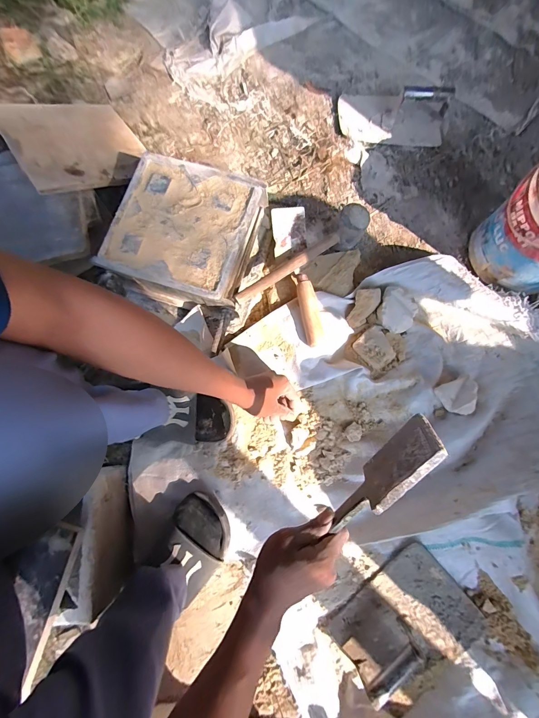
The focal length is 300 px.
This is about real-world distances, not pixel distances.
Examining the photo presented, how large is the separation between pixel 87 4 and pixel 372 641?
154.4cm

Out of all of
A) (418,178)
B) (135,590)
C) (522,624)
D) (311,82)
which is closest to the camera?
(135,590)

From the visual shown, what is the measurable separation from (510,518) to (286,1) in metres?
1.287

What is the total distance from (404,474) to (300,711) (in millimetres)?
492

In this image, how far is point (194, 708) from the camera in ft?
0.925

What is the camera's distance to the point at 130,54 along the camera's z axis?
0.757 meters

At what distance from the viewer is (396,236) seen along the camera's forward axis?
637 mm

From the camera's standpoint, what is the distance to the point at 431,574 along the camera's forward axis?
1.644 feet

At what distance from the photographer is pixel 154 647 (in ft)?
0.993

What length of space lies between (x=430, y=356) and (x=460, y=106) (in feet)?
1.976

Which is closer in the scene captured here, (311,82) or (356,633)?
(356,633)

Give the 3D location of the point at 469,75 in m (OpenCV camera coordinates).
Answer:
(0.475, -0.673, 0.716)

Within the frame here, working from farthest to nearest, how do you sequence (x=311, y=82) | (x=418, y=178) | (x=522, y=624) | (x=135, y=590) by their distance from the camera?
(x=311, y=82)
(x=418, y=178)
(x=522, y=624)
(x=135, y=590)

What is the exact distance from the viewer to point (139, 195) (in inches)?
20.75

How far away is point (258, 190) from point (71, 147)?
1.395 ft

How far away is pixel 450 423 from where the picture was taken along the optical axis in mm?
546

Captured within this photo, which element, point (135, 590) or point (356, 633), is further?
point (356, 633)

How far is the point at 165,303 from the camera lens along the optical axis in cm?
61.2

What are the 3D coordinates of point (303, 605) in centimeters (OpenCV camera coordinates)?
(5.6, 40.6, 49.6)

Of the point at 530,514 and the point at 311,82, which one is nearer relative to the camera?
the point at 530,514

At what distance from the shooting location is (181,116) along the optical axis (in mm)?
733

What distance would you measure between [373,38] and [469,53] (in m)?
0.236

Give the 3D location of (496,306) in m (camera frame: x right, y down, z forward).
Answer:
(0.405, -0.094, 0.540)
